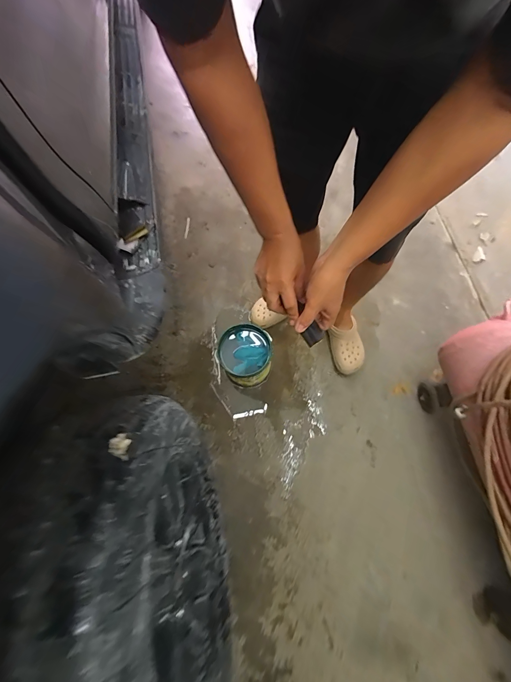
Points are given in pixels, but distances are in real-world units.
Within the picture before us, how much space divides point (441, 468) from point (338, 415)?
1.116 ft

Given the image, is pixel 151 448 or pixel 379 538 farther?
pixel 379 538

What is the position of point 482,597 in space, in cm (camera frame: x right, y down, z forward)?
(65.0, 73.4, 85.6)

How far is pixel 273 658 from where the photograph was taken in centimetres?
85.3

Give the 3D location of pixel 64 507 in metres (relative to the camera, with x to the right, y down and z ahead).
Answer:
(-0.238, 0.208, 0.374)

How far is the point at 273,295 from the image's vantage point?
0.515 m

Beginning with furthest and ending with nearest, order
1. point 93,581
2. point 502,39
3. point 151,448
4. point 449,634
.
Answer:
point 449,634
point 151,448
point 93,581
point 502,39

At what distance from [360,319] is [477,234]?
1.727 feet

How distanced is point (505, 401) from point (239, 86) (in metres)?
0.757

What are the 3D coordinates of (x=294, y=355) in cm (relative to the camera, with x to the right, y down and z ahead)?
(14.6, 5.4, 112.9)

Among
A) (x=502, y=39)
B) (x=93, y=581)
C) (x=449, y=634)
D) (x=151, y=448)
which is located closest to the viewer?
(x=502, y=39)

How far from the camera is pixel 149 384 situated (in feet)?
3.587

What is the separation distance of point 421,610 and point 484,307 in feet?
3.390

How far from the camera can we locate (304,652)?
848 millimetres

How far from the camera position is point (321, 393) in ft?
3.549

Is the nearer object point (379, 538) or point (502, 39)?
point (502, 39)

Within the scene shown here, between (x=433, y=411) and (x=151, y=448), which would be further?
(x=433, y=411)

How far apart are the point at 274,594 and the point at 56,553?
80.9 cm

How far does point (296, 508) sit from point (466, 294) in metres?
1.062

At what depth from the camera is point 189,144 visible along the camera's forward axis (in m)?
1.646

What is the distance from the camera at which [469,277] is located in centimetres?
119.9

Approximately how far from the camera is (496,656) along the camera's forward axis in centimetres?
82.2

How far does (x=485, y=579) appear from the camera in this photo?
33.98 inches
